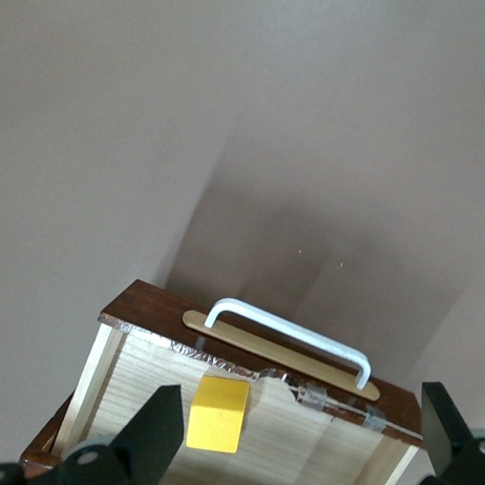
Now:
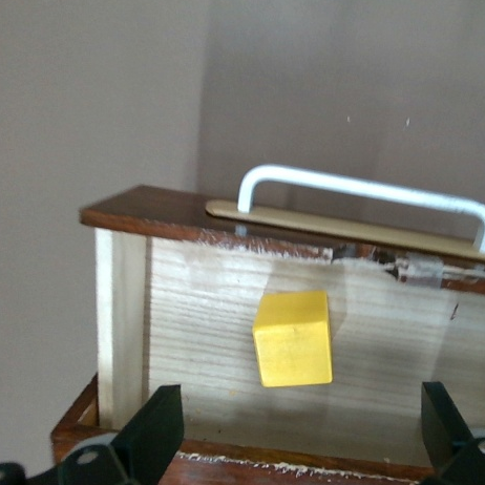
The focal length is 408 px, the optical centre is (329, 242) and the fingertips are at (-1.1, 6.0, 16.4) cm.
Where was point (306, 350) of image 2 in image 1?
[224, 428]
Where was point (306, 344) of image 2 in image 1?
[225, 424]
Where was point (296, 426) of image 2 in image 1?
[198, 475]
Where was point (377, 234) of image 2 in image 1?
[293, 359]
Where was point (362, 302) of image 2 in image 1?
[272, 396]
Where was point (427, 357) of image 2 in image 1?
[308, 443]
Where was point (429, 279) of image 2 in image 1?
[316, 405]
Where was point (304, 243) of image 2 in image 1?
[243, 365]
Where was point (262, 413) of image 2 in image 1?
[176, 459]
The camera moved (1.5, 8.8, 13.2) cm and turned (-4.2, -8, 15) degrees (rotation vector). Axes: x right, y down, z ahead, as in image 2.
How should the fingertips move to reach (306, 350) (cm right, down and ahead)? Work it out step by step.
In image 1: (224, 428)
Lens distortion: small
Corrected for the turn = (224, 428) rotated by (4.2, 8, -15) degrees = (330, 403)
Disparity in y = 403 − 350 = 53 px
Pixels from centre = 403 − 242 = 161 px
Depth = (focal length × move down − pixels from centre × move ahead) ÷ disparity = (408 × 8.8 − 161 × 13.2) ÷ 53 = (3590.4 − 2125.2) ÷ 53 = 1465.2 ÷ 53 = 27.6 cm
Right of the camera = (x − centre x) × depth ÷ focal length = (306 − 329) × 27.6 ÷ 408 = -1.6 cm
Down from the camera = (y − centre y) × depth ÷ focal length = (350 − 242) × 27.6 ÷ 408 = 7.3 cm
From the fingertips = (right, down, depth) − fingertips = (-1.6, 7.3, 27.6) − (-1.1, 6.0, 16.4) = (-0.5, 1.3, 11.2) cm
Between the fingers? no
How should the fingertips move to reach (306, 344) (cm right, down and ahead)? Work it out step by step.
In image 1: (225, 424)
Lens distortion: small
Corrected for the turn = (225, 424) rotated by (4.2, 8, -15) degrees = (330, 399)
Disparity in y = 399 − 344 = 55 px
Pixels from centre = 399 − 242 = 157 px
Depth = (focal length × move down − pixels from centre × move ahead) ÷ disparity = (408 × 8.8 − 157 × 13.2) ÷ 55 = (3590.4 − 2072.4) ÷ 55 = 1518 ÷ 55 = 27.6 cm
Right of the camera = (x − centre x) × depth ÷ focal length = (306 − 329) × 27.6 ÷ 408 = -1.6 cm
Down from the camera = (y − centre y) × depth ÷ focal length = (344 − 242) × 27.6 ÷ 408 = 6.9 cm
From the fingertips = (right, down, depth) − fingertips = (-1.6, 6.9, 27.6) − (-1.1, 6.0, 16.4) = (-0.5, 0.9, 11.2) cm
Between the fingers? no
